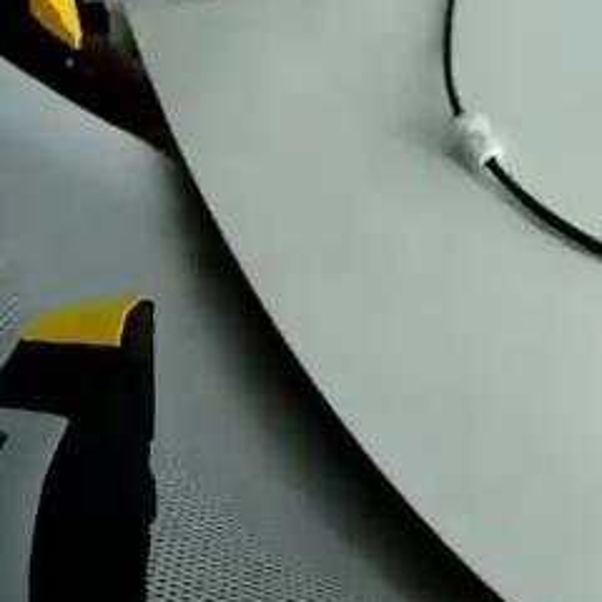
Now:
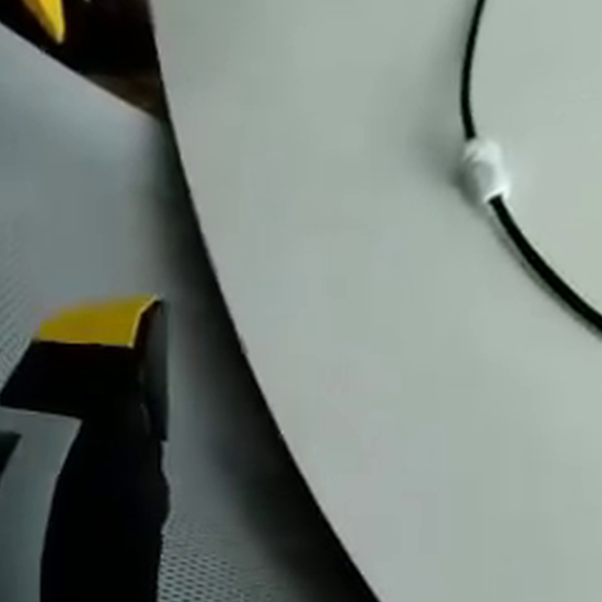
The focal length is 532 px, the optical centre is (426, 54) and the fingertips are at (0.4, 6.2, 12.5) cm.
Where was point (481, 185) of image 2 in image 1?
[476, 152]
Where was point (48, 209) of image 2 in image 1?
[71, 229]
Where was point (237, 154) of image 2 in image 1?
[244, 160]
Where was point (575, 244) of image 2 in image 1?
[571, 193]
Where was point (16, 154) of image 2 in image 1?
[35, 182]
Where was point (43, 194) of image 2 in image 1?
[65, 216]
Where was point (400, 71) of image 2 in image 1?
[385, 68]
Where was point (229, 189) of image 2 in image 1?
[242, 197]
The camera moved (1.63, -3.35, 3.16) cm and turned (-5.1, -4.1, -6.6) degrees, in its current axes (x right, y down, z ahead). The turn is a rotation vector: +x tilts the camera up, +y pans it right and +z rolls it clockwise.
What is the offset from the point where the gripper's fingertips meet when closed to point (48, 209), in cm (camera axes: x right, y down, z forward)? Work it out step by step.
Same point in image 1: (71, 229)
Lens distortion: too large to triangulate
Estimated depth ~ 23.8 cm
Right of the camera ~ -21.6 cm
Down from the camera ~ 8.9 cm
From the fingertips = (right, down, depth) - fingertips = (-21.6, 8.9, 23.8) - (0.4, 6.2, 12.5) = (-22.0, 2.7, 11.3) cm
Between the fingers? no
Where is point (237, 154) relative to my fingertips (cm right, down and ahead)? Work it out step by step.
Same point in image 1: (244, 160)
Lens distortion: large, but it mostly cancels out here
Corrected for the turn = (244, 160) rotated by (5.1, 4.1, 6.6) degrees = (280, 91)
Disparity in y = 91 - 154 = -63 px
Pixels from centre = 91 - 54 = 37 px
Depth = (focal length * move down - pixels from centre * move ahead) / disparity = (532 * (-3.35) - 37 * 3.16) / (-63) = (-1782.2 - 116.92) / (-63) = -1899.12 / (-63) = 30.1 cm
Right of the camera ~ -11.4 cm
Down from the camera ~ 6.0 cm
From the fingertips = (right, down, depth) - fingertips = (-11.4, 6.0, 30.1) - (0.4, 6.2, 12.5) = (-11.8, -0.2, 17.6) cm
Between the fingers? no
